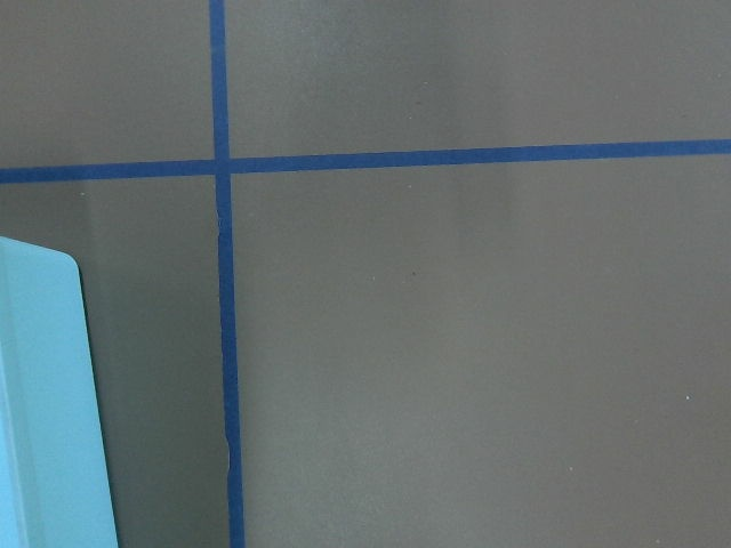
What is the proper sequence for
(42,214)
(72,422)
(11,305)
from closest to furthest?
(11,305)
(72,422)
(42,214)

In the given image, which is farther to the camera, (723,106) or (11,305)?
(723,106)

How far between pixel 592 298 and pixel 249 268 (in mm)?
234

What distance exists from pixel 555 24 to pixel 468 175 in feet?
0.393

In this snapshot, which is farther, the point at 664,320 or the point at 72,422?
the point at 664,320

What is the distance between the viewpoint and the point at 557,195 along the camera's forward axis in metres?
0.360

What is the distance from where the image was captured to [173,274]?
1.155 feet

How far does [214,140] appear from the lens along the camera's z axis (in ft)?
1.158

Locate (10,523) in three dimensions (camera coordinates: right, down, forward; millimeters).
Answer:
(-163, 116, 240)

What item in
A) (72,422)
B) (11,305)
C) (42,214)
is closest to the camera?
(11,305)

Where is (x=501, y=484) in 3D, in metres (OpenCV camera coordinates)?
(0.093, 0.145, 0.359)

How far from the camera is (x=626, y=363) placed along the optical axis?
36.1cm

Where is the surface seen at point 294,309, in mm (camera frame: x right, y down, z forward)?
(-48, 26, 355)

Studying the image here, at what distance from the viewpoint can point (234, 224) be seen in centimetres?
35.4

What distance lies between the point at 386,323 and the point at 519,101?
177 millimetres

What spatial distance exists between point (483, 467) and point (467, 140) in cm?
22.3

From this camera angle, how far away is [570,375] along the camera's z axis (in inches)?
14.19

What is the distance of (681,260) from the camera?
1.189 ft

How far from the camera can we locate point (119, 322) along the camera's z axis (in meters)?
0.351

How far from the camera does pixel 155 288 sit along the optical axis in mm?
352

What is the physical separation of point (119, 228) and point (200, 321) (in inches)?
3.22

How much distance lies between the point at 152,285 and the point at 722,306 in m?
0.389

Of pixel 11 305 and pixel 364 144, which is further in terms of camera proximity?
pixel 364 144
